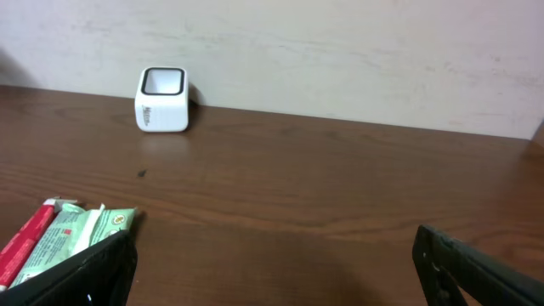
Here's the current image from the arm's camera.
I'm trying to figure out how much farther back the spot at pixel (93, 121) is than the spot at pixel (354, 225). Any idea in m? 0.17 meters.
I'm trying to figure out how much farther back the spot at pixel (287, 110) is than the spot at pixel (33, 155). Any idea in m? 0.21 meters.
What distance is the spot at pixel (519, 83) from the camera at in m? 0.55 meters.
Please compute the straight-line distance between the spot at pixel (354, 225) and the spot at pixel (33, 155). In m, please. 0.47 meters.
